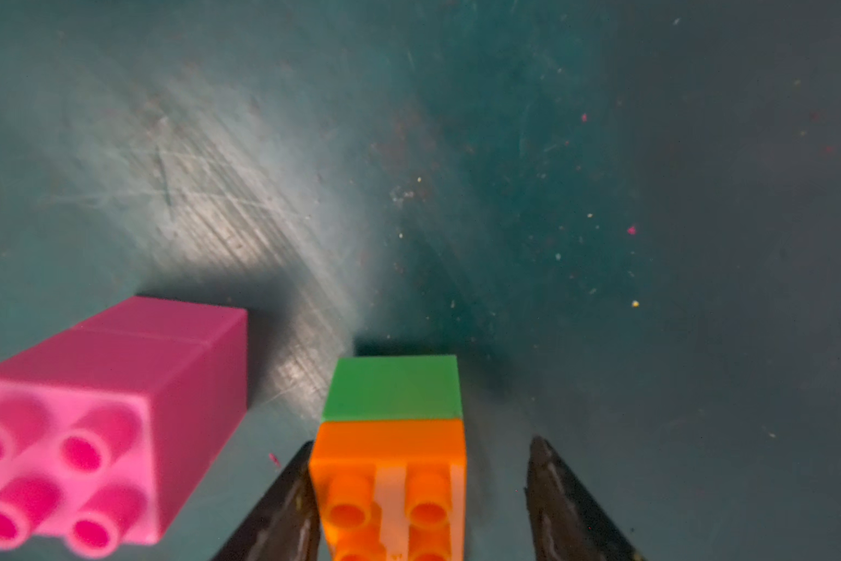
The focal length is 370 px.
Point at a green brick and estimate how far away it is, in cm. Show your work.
Location: (395, 387)
Edge pixels: (328, 390), (459, 386)
Span in the image = √((459 − 328)² + (390 − 386)²) = 131 px
Physical span ≈ 3.2 cm
Distance from the camera = focal length × physical span / span in the image = 370 × 3.2 / 131 = 9.0 cm
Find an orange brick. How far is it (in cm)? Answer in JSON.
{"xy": [389, 500], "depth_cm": 7.6}
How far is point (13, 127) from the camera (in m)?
0.094
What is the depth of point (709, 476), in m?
0.122
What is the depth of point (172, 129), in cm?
9.4
